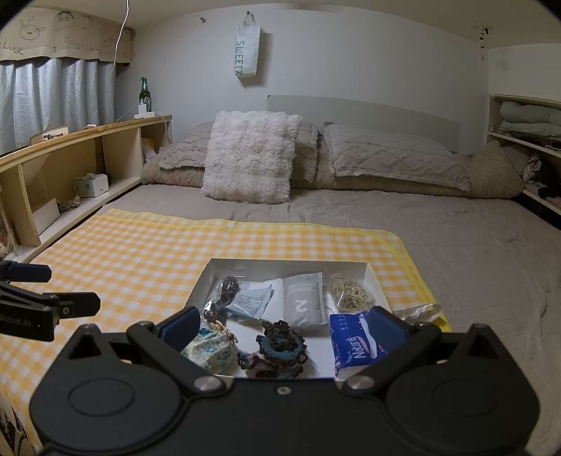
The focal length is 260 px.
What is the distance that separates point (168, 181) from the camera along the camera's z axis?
1.064m

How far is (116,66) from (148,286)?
1.435m

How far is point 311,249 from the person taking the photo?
637mm

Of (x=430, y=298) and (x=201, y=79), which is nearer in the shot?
(x=430, y=298)

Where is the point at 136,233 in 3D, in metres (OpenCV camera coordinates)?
(-0.436, -0.029, 0.676)

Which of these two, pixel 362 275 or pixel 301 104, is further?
pixel 301 104

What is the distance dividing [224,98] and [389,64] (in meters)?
0.927

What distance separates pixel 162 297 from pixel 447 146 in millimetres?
1609

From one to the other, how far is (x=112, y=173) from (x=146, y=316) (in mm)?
1046

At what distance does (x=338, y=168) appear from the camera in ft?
3.381

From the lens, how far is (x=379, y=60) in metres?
1.091

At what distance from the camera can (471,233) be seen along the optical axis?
72.2 cm

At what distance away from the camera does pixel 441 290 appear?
488 millimetres

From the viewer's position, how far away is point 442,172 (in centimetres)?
100.4

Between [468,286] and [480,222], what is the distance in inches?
19.11

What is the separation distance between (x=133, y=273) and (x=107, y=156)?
0.918 meters

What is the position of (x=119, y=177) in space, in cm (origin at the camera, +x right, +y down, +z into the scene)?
(-83.5, -33.0, 109.6)

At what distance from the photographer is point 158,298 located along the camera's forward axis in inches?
18.13

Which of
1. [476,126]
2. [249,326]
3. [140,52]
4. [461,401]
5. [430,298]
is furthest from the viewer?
[476,126]

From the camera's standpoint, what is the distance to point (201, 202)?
0.934m

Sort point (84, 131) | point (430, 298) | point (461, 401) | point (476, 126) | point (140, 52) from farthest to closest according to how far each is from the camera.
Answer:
point (476, 126)
point (140, 52)
point (84, 131)
point (430, 298)
point (461, 401)

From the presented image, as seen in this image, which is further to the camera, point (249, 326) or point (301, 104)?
point (301, 104)

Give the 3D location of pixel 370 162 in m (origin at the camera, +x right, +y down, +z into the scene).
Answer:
(0.355, -0.336, 1.019)
